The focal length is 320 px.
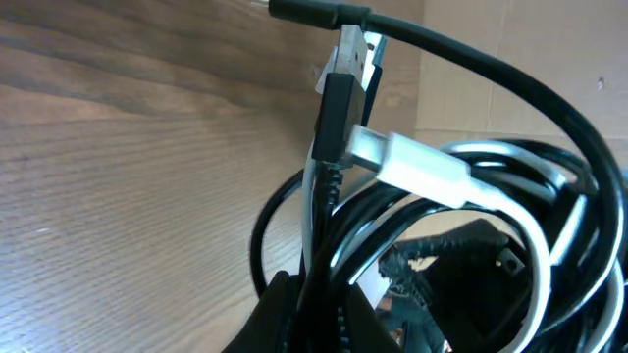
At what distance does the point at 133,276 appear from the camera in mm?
201

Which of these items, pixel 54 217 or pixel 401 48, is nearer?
pixel 54 217

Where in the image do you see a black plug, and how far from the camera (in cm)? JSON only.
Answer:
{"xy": [334, 108], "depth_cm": 8.9}

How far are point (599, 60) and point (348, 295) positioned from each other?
86.6cm

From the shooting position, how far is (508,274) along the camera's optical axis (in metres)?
0.17

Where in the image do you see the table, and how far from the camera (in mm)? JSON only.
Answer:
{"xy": [196, 167], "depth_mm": 233}

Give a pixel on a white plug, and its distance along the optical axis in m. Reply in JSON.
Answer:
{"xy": [417, 168], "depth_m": 0.087}

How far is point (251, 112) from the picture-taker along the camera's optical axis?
278mm

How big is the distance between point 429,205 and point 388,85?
0.55 metres

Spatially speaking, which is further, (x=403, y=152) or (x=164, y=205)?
(x=164, y=205)

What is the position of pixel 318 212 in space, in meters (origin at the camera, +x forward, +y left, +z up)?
(0.089, -0.001, -0.010)

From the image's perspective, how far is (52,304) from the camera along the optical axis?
16.4 centimetres

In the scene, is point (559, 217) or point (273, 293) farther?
point (559, 217)

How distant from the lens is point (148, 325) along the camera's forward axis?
8.46 inches

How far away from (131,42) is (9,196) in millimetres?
100

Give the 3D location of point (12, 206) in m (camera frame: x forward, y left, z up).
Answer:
(0.144, 0.139, -0.013)

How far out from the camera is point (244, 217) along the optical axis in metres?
0.29

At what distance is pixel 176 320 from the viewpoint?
234mm

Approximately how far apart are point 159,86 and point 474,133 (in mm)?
772

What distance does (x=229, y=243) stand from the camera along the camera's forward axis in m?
0.28
